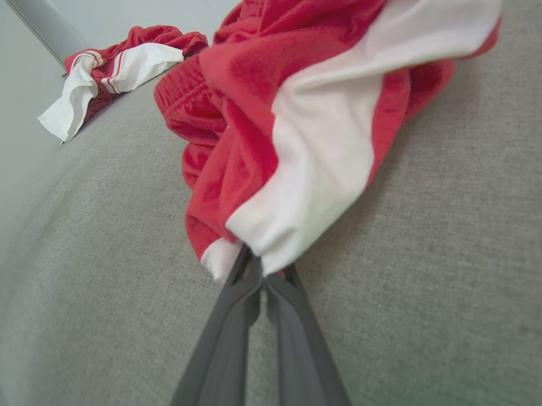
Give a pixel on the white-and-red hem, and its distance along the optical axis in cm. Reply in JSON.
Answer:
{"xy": [277, 245], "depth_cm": 8.3}

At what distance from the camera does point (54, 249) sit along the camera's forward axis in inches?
8.17

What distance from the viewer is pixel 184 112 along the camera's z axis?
0.125 m

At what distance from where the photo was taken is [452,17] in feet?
0.284

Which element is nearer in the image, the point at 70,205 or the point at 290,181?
the point at 290,181

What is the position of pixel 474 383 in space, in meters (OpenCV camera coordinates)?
(0.053, 0.047, 0.071)

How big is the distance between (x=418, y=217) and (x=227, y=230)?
0.070 meters

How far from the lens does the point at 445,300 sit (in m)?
0.084

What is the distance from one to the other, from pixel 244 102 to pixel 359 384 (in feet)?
0.303

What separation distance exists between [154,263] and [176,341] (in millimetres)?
47

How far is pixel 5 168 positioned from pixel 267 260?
1.073 m

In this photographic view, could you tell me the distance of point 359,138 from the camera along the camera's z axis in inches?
3.70

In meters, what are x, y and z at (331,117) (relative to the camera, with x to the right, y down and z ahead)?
(0.020, -0.028, 0.092)

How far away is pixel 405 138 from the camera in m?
0.128

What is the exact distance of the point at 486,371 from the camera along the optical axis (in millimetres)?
71

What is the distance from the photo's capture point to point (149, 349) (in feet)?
0.394

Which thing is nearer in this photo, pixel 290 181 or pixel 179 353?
pixel 290 181

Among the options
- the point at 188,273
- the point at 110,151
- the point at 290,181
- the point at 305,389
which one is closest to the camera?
the point at 305,389

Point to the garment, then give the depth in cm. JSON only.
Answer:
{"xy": [302, 112], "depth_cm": 9.0}
